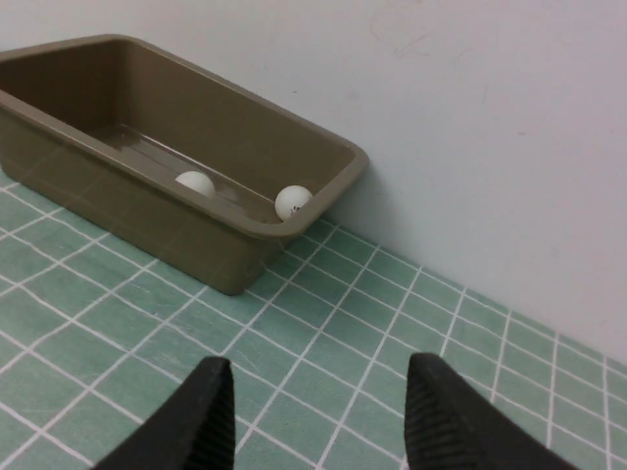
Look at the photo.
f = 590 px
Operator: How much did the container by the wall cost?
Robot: Can't tell from the photo.
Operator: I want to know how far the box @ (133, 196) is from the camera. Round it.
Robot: I'd estimate 45 centimeters.
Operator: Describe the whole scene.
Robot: An open brown container with two whitish round objects in it sits on a green surface marked with a grid of pale lines. A plain grey wall runs behind it. Two dark gripper fingers reach in from the bottom edge.
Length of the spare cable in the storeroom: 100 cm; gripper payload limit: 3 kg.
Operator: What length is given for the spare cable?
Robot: The spare cable's length is given as 100 cm.
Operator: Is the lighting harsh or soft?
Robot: Soft and fairly even.
